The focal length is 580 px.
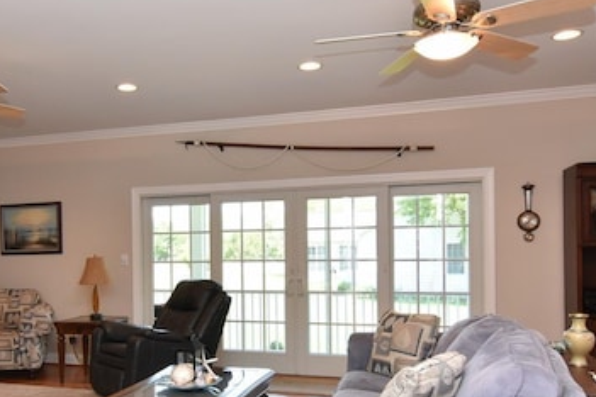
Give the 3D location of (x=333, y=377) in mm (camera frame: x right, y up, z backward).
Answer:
(337, -1727, -5614)

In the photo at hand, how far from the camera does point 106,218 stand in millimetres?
6050

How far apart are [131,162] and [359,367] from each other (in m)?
3.42

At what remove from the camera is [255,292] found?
229 inches

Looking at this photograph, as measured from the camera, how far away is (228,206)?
5912 mm

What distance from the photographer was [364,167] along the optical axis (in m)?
5.62

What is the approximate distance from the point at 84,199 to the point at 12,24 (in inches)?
125

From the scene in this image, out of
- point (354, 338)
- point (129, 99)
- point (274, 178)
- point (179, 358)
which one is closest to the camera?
point (179, 358)

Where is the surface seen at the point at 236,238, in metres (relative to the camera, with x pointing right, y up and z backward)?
(-0.62, -0.41, -5.89)

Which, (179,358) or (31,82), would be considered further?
(31,82)

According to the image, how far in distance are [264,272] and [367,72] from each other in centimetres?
227

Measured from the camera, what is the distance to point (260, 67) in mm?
4228

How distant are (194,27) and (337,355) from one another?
347 cm

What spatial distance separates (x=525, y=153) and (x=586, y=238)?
871 mm

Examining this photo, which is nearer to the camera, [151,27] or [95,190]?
[151,27]

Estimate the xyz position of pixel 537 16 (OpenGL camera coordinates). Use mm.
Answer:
(1008, 773, -2826)

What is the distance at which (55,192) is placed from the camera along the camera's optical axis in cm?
617

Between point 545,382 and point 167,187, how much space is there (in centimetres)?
453

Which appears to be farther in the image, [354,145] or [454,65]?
[354,145]

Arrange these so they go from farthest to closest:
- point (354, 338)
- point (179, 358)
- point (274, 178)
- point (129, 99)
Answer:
point (274, 178) → point (129, 99) → point (354, 338) → point (179, 358)

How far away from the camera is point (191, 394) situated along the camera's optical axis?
9.79 feet

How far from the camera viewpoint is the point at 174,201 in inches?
237

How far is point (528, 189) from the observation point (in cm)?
529
